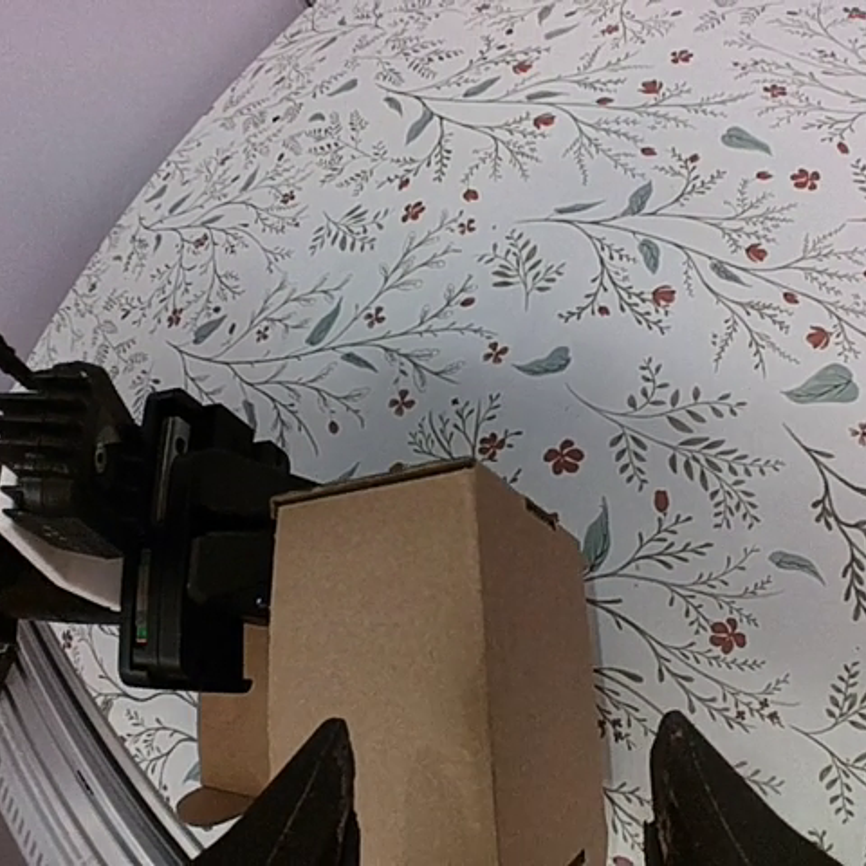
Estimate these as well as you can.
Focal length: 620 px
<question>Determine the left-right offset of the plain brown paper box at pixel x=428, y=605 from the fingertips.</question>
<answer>Just about 1.5 centimetres left.</answer>
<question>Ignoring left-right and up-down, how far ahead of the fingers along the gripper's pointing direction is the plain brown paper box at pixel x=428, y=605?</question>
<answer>That'd be 3.8 centimetres.</answer>
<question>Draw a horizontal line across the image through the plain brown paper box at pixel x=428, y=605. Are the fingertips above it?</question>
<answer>No.</answer>
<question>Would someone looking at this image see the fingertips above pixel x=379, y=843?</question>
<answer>Yes.</answer>
